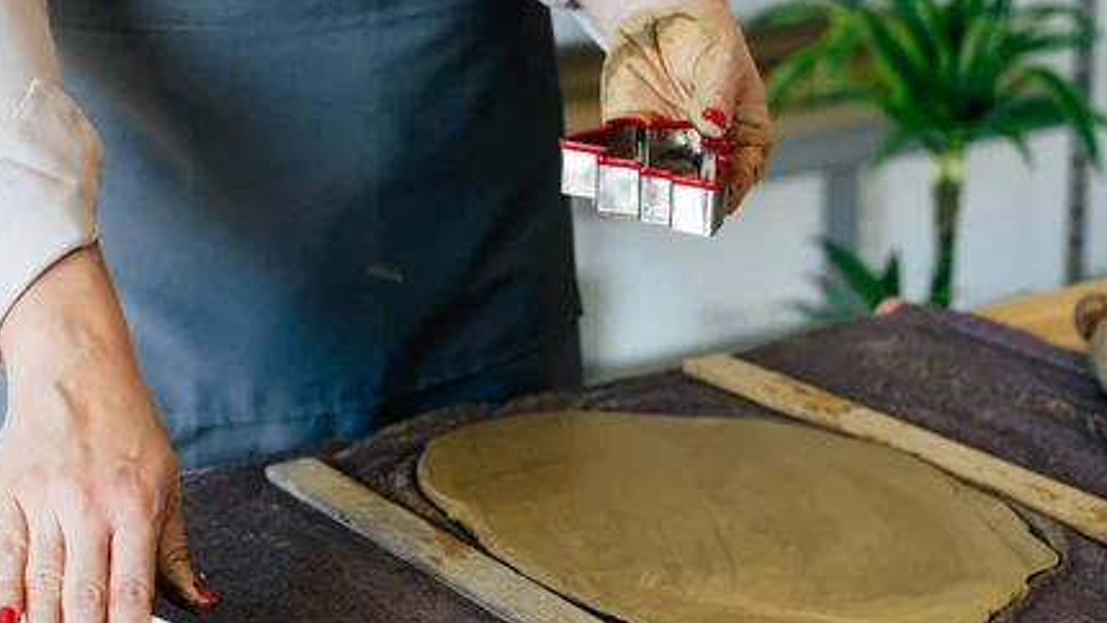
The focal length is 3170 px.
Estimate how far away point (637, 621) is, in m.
1.45
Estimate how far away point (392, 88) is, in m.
1.73
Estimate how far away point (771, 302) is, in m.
3.22
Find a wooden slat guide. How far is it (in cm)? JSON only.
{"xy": [531, 608], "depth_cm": 144.9}
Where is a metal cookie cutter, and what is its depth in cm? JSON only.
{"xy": [652, 173], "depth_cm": 146.9}
